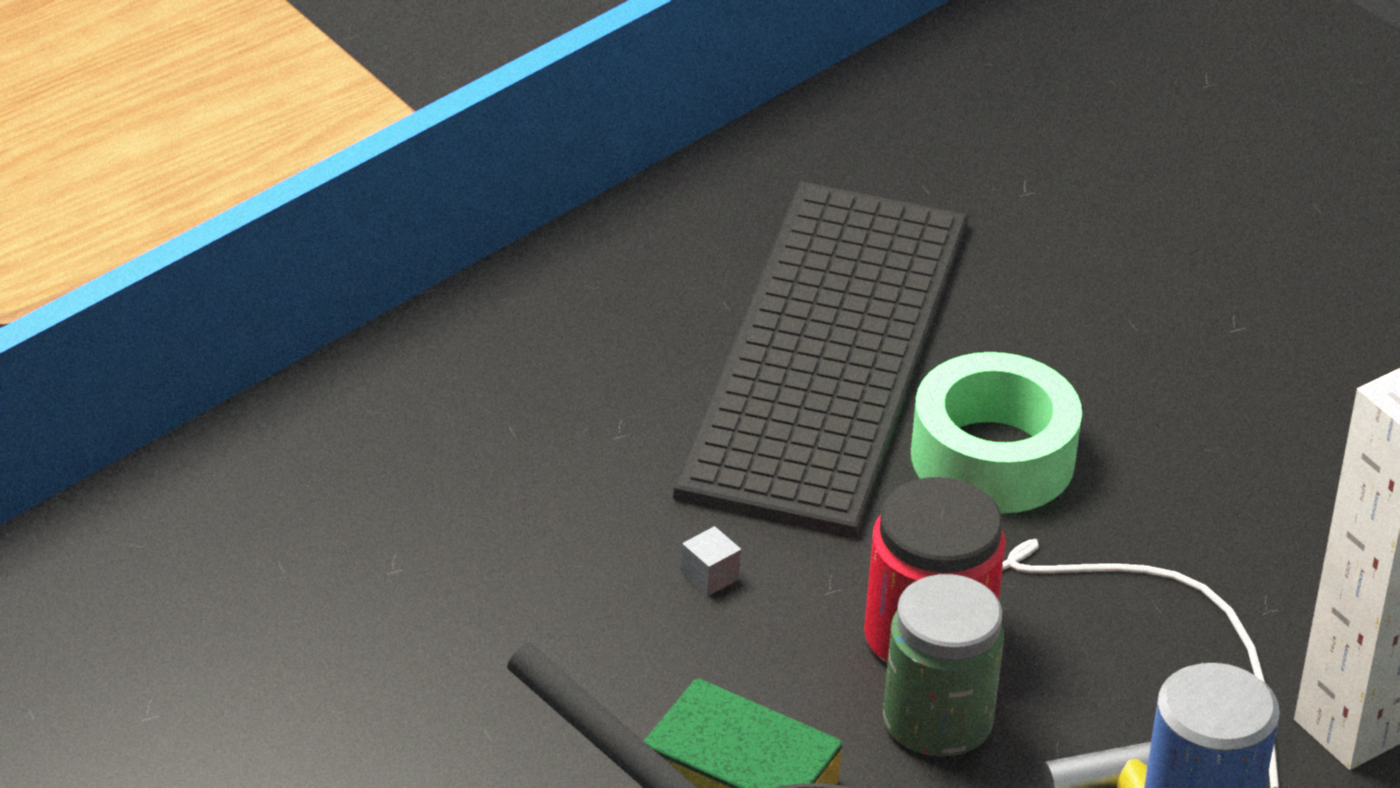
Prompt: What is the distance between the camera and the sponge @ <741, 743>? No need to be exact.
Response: About 2.7m.

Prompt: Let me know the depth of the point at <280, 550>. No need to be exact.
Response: I'd say 2.9m.

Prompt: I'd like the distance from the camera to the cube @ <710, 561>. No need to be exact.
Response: Looks like 2.9m.

